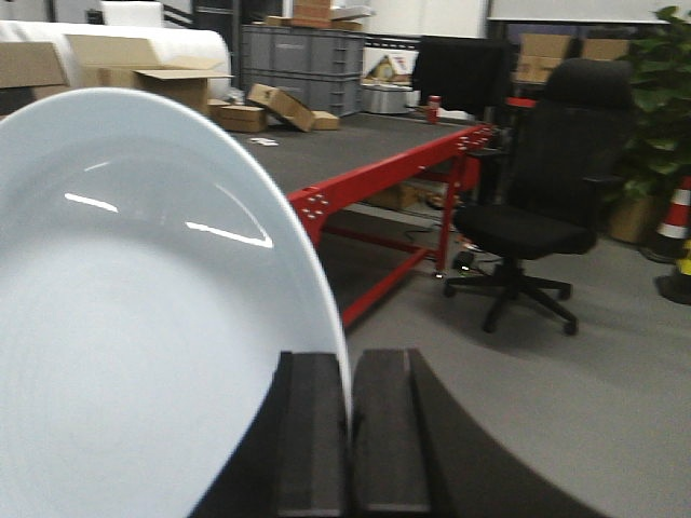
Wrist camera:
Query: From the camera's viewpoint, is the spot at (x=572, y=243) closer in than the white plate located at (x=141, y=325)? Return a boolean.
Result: False
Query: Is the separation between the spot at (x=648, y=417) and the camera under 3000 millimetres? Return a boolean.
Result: True
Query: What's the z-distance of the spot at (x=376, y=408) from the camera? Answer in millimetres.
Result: 98 millimetres.
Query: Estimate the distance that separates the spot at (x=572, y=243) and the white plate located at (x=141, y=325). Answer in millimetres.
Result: 2255 millimetres.
